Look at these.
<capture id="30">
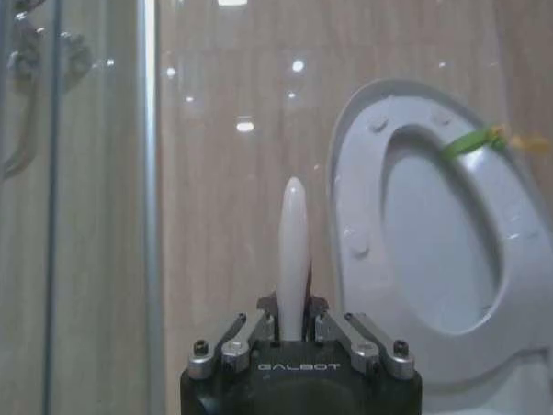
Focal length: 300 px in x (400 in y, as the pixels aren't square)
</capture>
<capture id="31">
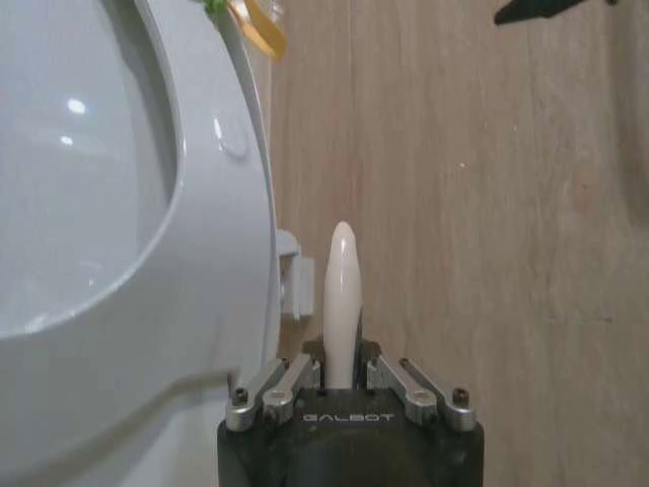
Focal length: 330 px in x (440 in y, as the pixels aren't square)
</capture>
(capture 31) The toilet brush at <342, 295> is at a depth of 7.4 inches.
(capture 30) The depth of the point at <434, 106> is 24.6 inches.
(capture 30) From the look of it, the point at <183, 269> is 29.8 inches from the camera.
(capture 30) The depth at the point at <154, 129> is 31.9 inches.
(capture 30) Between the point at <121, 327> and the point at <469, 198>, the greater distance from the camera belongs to the point at <121, 327>.
